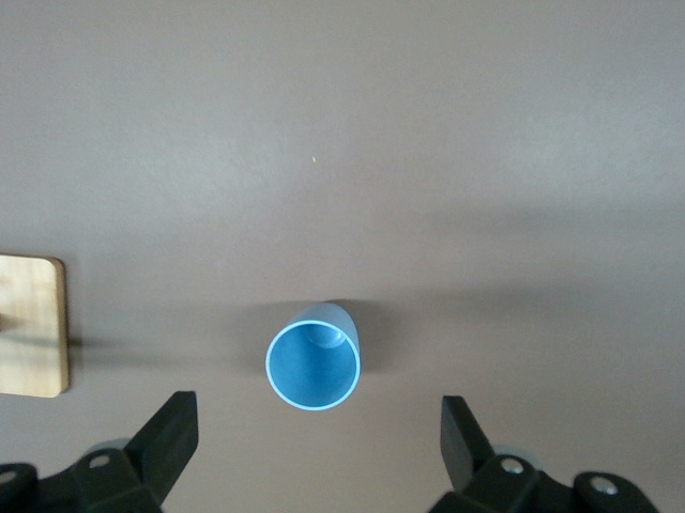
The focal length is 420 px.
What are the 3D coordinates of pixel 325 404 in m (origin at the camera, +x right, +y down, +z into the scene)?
(-0.017, 0.124, 0.357)

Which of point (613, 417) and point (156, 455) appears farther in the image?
point (613, 417)

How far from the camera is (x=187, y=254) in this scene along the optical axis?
44.2 centimetres

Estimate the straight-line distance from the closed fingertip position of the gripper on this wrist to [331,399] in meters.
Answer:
0.20

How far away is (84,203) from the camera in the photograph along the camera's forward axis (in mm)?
439

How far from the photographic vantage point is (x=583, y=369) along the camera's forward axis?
43.8 centimetres

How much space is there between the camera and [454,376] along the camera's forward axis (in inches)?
17.62

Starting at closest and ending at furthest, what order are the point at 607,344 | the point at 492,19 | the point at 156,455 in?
1. the point at 156,455
2. the point at 492,19
3. the point at 607,344

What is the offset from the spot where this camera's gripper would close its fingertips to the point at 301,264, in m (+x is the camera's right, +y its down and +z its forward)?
(-0.036, -0.059, 0.273)

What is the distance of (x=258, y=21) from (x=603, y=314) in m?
0.46

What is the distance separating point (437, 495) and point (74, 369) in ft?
1.45

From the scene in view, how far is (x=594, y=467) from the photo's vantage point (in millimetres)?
455

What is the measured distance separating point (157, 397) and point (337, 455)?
216mm

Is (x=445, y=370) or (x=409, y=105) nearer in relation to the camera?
(x=409, y=105)

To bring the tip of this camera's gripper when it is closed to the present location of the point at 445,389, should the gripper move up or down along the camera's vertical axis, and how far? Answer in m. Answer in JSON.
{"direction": "down", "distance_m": 0.078}

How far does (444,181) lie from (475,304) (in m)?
0.13

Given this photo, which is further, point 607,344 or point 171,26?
point 607,344

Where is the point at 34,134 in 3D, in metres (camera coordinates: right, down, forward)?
(-0.325, -0.133, 0.430)

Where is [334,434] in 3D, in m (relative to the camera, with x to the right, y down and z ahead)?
(-0.013, 0.196, 0.466)

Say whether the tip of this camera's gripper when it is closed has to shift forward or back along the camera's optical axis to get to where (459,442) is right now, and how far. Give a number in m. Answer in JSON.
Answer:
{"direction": "back", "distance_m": 0.040}

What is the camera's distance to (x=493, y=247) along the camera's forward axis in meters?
0.42

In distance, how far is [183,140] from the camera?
42.3cm

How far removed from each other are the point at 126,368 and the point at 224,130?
287mm

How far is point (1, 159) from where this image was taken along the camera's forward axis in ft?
1.43

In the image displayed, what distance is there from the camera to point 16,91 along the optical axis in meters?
0.42

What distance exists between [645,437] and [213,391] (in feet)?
1.56

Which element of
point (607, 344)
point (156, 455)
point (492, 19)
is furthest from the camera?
point (607, 344)
